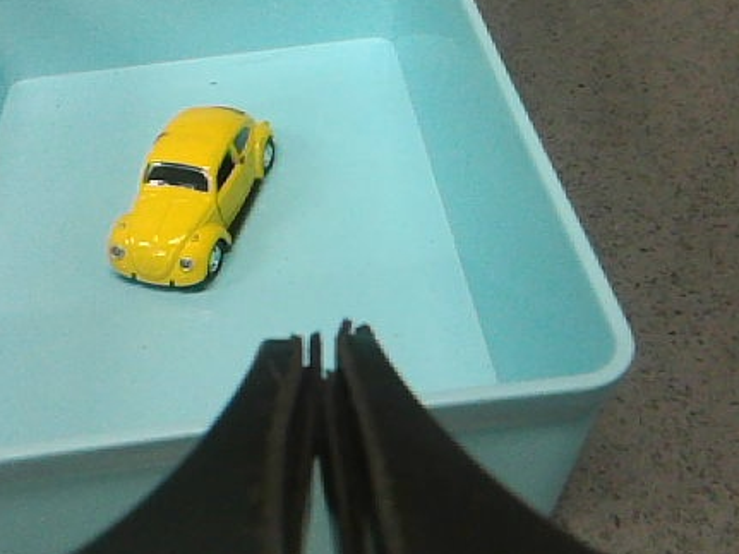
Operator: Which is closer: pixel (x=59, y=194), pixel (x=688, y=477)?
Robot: pixel (x=688, y=477)
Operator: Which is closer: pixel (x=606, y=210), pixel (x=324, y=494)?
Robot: pixel (x=324, y=494)
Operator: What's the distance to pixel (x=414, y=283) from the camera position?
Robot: 352 mm
